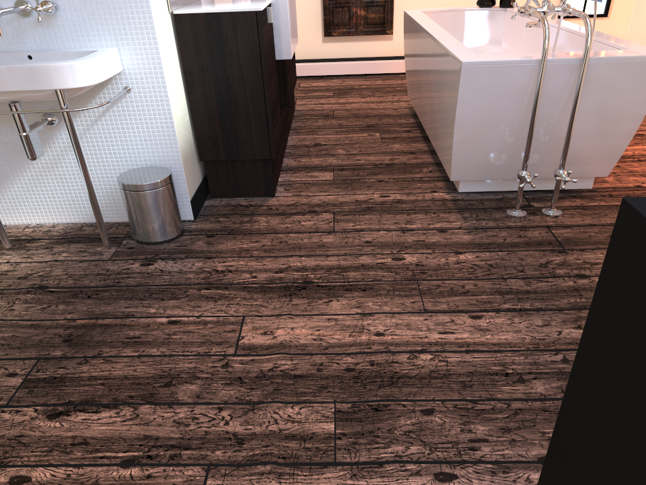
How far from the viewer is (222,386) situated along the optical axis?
5.21 feet

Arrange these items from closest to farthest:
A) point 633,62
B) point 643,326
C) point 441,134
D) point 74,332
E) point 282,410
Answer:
point 643,326, point 282,410, point 74,332, point 633,62, point 441,134

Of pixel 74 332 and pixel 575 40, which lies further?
pixel 575 40

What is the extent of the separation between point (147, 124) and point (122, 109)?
0.11m

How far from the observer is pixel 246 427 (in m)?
1.45

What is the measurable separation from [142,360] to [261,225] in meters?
0.96

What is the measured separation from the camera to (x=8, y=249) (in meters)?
2.37

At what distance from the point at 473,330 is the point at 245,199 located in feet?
4.64

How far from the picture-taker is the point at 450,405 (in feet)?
4.90

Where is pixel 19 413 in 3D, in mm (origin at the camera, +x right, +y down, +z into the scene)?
(-826, 406, 1523)

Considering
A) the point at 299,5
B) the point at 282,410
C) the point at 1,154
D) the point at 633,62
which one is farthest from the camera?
the point at 299,5

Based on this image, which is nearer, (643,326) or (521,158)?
(643,326)

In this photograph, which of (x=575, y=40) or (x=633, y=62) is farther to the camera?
(x=575, y=40)

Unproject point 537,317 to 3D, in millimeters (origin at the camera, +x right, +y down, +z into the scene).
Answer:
(697, 172, 1814)

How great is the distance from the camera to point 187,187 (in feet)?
8.18

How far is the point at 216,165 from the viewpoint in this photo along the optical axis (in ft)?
8.85

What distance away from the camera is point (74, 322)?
189 cm

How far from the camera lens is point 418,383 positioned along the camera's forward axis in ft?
5.15

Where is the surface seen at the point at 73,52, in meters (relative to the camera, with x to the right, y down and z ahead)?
(-0.95, -0.81, 2.12)

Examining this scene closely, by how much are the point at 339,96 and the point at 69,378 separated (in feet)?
11.7

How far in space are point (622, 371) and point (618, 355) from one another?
20mm

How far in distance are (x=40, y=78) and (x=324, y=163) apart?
5.29 ft

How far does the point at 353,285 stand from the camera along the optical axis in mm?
2025
